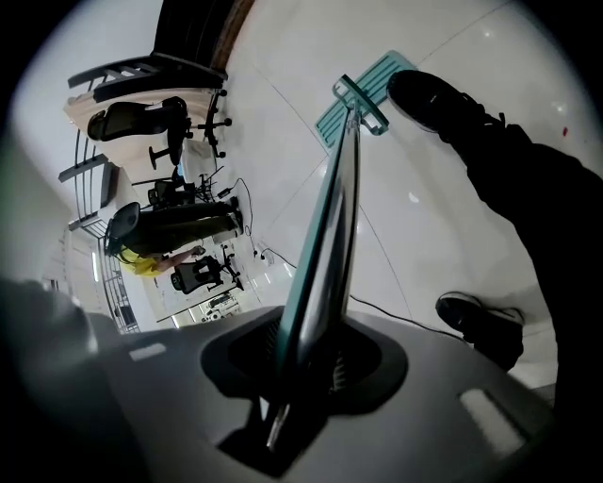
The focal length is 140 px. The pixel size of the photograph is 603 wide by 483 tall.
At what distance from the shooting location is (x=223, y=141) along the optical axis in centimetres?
106.5

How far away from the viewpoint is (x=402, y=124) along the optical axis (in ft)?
0.77

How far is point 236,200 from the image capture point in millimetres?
1162

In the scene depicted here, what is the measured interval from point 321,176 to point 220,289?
2512 millimetres

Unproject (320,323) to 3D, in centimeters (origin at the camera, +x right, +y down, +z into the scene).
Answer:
(1.0, 4.5, 6.9)

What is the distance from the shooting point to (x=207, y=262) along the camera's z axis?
75.56 inches

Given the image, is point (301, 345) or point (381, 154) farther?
point (381, 154)

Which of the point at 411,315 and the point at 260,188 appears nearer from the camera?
the point at 411,315

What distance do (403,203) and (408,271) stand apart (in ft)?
0.62

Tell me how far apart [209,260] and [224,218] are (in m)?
1.19

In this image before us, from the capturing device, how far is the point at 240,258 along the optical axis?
169.1 cm

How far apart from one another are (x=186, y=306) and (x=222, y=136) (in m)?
2.91

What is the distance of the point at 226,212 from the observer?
1199mm

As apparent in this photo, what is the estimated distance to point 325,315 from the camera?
70 millimetres

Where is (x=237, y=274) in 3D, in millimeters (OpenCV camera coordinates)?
(-1098, 606, 2250)

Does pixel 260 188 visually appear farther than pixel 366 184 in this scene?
Yes

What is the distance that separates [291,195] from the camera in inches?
23.94

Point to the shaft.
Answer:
(326, 227)
